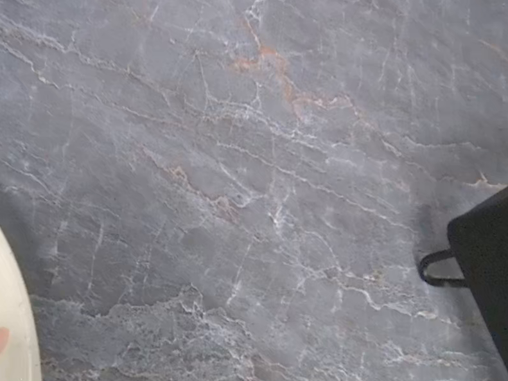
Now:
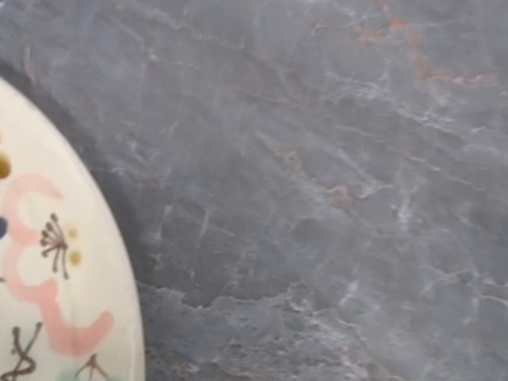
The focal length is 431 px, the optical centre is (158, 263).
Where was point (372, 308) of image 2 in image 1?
[254, 305]
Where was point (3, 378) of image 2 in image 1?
out of view
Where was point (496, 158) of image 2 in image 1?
[352, 168]
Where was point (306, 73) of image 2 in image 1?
[188, 95]
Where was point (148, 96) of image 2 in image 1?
[39, 116]
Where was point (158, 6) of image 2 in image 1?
[46, 31]
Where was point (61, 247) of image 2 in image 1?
out of view
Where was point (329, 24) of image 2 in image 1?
[208, 51]
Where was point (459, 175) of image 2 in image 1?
[323, 184]
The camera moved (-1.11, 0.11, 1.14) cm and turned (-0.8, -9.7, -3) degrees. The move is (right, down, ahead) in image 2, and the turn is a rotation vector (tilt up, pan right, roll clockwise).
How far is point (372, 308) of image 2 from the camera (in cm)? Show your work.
In image 1: (254, 305)
Lens distortion: small
Corrected for the turn = (254, 305) rotated by (0.8, 9.7, 3) degrees = (332, 308)
Shift in x = 332 - 372 = -40 px
Pixels from centre = 332 - 158 = 174 px
Depth = (focal length · move right - pixels from centre · move ahead) / shift = (431 · (-1.11) - 174 · 1.14) / (-40) = (-478.41 - 198.36) / (-40) = -676.77 / (-40) = 16.9 cm
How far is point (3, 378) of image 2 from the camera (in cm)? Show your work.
In image 1: out of view, so can't triangulate
Depth ≈ 13.6 cm
